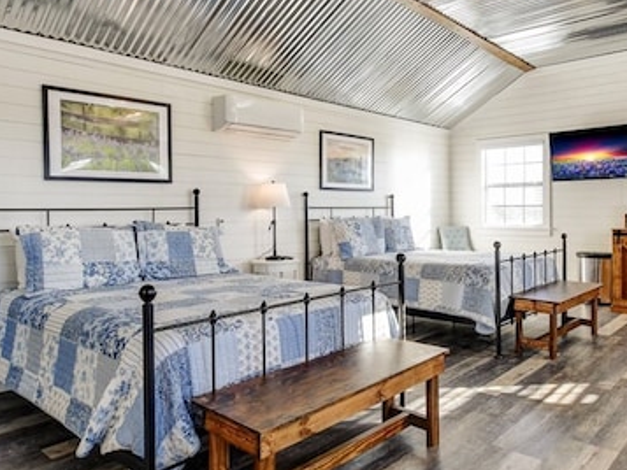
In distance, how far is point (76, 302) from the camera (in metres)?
3.34

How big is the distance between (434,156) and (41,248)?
5680mm

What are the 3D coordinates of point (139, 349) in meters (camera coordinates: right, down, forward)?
(-0.77, 0.50, 2.53)

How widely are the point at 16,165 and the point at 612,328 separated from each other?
18.5 feet

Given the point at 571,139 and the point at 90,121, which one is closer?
the point at 90,121

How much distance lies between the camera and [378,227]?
6.34m

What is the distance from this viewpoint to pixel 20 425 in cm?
355

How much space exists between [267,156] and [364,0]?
190cm

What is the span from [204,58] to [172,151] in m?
0.92

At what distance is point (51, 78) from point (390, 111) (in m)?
4.21

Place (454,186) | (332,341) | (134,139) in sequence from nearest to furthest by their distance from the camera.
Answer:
1. (332,341)
2. (134,139)
3. (454,186)

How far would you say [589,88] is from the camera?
6.68m

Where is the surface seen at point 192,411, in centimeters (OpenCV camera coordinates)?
(-55, 80, 259)

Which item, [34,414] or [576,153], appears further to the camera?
[576,153]

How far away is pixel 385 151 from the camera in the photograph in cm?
715

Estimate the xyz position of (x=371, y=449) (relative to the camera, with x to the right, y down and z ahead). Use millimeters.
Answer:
(322, 1146, 3008)

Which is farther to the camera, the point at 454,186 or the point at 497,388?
the point at 454,186

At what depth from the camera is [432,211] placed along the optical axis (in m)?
7.88

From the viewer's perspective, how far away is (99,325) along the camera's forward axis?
2.85m

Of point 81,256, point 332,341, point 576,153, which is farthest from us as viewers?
point 576,153

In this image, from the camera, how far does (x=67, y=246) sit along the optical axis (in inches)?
152

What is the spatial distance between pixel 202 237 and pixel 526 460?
9.53 feet

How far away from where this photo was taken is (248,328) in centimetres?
285
